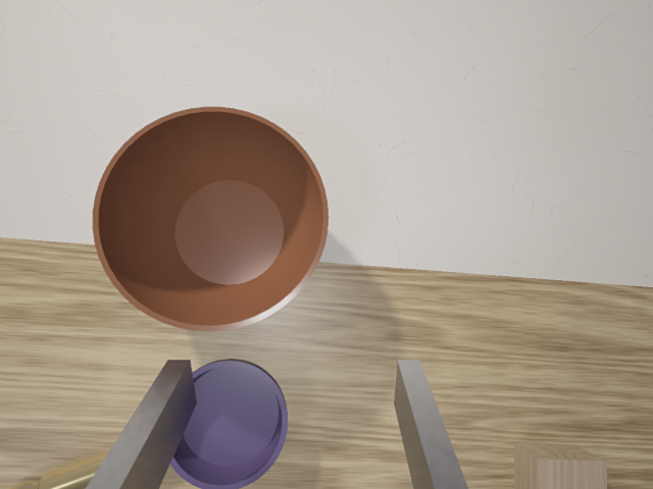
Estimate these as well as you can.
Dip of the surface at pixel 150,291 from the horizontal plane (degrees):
75
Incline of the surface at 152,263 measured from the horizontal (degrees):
62
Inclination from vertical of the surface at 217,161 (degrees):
33
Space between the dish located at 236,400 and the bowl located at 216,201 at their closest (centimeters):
1.9
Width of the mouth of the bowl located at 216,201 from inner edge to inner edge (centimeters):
8.1
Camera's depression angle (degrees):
80
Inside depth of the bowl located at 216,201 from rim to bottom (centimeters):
3.8
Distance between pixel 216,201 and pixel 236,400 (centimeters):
9.2
